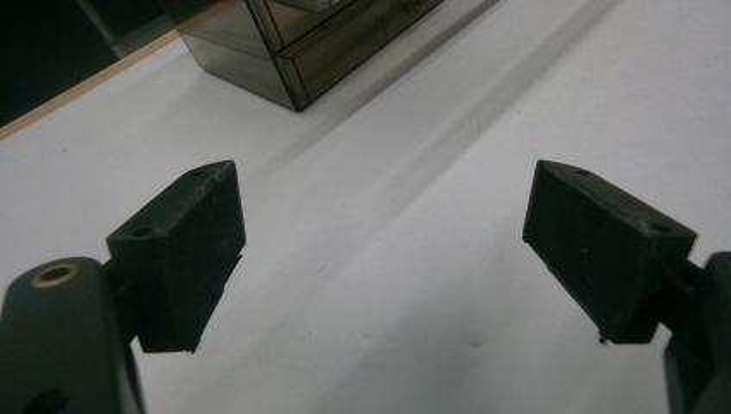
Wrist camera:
<question>what depth is point (445, 21) at
Measure in cm. Just the number.</question>
<answer>25.4</answer>
<question>How far do you reckon point (24, 47) is from point (283, 376)? Measure in cm. Just the number.</question>
<answer>159.7</answer>
<question>How far back from the lens is point (35, 202)? Measure in cm. Just the number.</question>
<answer>23.2</answer>
<question>distance from point (35, 202) to point (316, 97)? Measure in cm. Just the number.</question>
<answer>18.8</answer>
<question>Is point (399, 340) farther from the camera than point (316, 97), or is it the other way around?</question>
<answer>point (316, 97)</answer>
<question>Which one's further back, point (288, 56) or point (24, 47)?</question>
<answer>point (24, 47)</answer>
